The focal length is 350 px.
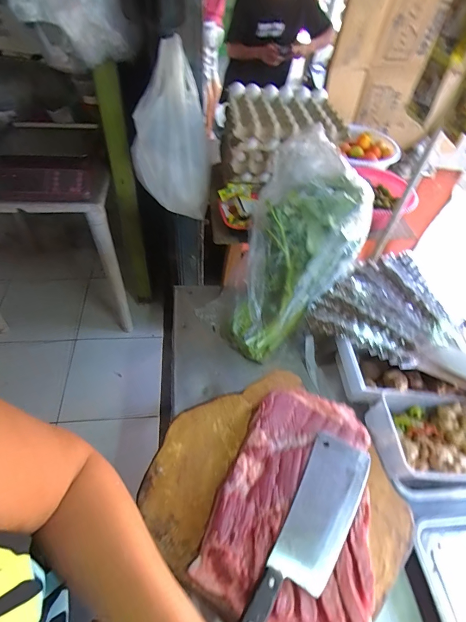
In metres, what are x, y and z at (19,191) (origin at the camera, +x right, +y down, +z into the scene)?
(-0.667, -0.374, 1.102)

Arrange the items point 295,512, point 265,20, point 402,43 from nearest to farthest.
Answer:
point 295,512
point 402,43
point 265,20

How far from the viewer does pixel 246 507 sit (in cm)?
54.0

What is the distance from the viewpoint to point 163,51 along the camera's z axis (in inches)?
33.23

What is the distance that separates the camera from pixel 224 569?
1.623 feet

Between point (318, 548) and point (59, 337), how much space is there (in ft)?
4.69

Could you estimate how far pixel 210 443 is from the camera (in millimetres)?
631

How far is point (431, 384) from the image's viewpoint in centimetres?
72.7

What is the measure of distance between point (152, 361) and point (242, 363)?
2.805 feet

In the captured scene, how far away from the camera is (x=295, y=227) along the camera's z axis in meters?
0.82

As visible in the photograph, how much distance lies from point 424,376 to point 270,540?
1.491 ft

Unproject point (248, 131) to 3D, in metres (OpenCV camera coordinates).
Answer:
(0.038, -0.441, 0.867)

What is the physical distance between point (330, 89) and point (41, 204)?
1.00 meters

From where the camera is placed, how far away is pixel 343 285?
2.693 ft

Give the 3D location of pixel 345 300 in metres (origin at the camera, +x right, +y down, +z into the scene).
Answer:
(0.256, -0.025, 0.806)

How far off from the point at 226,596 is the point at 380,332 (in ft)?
1.78

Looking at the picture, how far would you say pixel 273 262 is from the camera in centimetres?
82.4

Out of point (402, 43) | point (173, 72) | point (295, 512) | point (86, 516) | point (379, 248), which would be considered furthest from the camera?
point (402, 43)

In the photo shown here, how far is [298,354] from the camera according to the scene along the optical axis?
847 mm

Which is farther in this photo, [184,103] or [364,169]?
[364,169]

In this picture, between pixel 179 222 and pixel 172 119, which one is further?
pixel 179 222

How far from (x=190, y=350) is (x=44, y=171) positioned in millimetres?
752

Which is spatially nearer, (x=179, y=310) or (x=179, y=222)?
(x=179, y=310)
